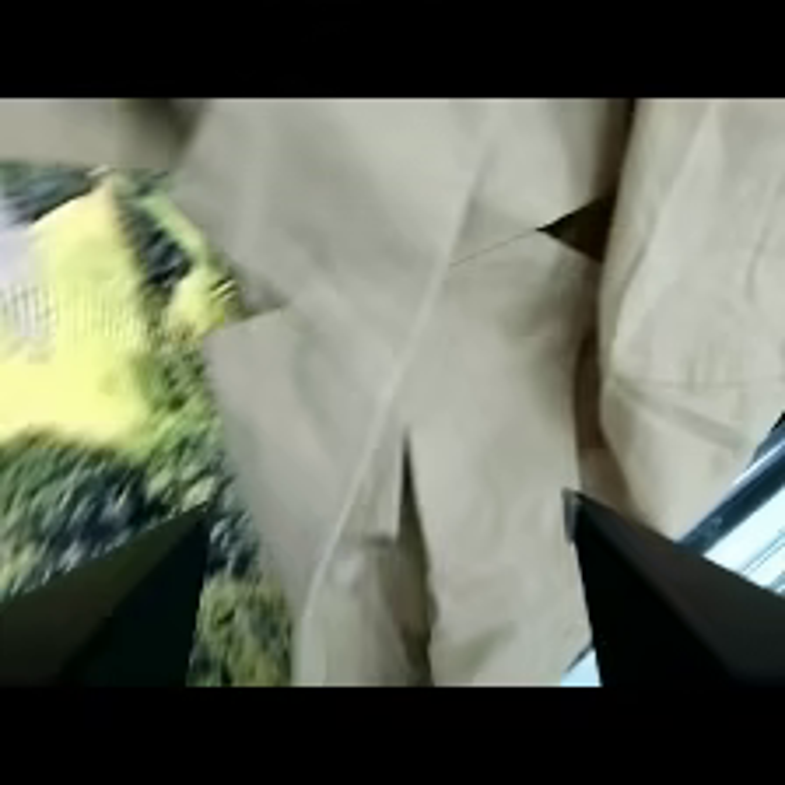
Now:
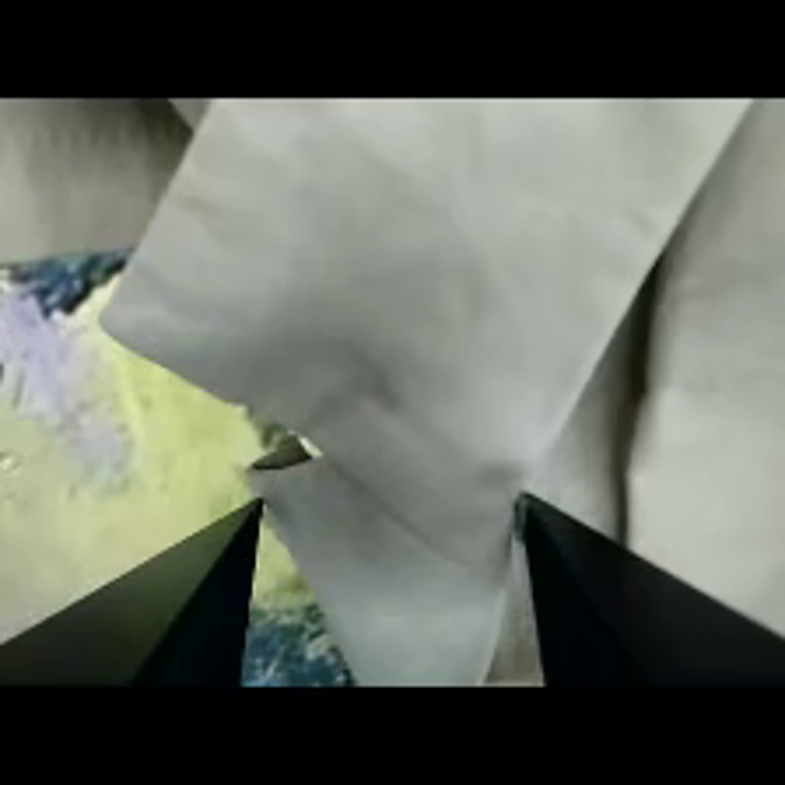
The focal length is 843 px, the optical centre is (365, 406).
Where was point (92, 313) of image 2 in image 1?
[46, 229]
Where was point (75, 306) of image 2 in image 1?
[35, 224]
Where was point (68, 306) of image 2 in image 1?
[30, 223]
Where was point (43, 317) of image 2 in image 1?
[12, 229]
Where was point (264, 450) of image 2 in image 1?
[156, 334]
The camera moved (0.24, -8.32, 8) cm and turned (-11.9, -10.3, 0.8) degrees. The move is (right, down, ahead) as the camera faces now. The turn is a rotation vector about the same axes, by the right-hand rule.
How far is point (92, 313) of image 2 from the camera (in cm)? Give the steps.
In image 1: (46, 229)
Lens distortion: small
Without the rotation = (46, 229) rotated by (11.9, 10.3, -0.8) degrees = (192, 53)
Parallax in y = 53 − 313 = -260 px
Pixels from centre = 53 − 406 = -353 px
Depth = (focal length × move down − pixels from centre × move ahead) ÷ parallax = (843 × (-8.32) − (-353) × 8) ÷ (-260) = (-7013.76 − (-2824)) ÷ (-260) = -4189.76 ÷ (-260) = 16.1 cm
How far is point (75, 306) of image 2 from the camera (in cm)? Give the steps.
In image 1: (35, 224)
Lens distortion: small
Without the rotation = (35, 224) rotated by (11.9, 10.3, -0.8) degrees = (181, 48)
Parallax in y = 48 − 306 = -258 px
Pixels from centre = 48 − 406 = -358 px
Depth = (focal length × move down − pixels from centre × move ahead) ÷ parallax = (843 × (-8.32) − (-358) × 8) ÷ (-258) = (-7013.76 − (-2864)) ÷ (-258) = -4149.76 ÷ (-258) = 16.1 cm
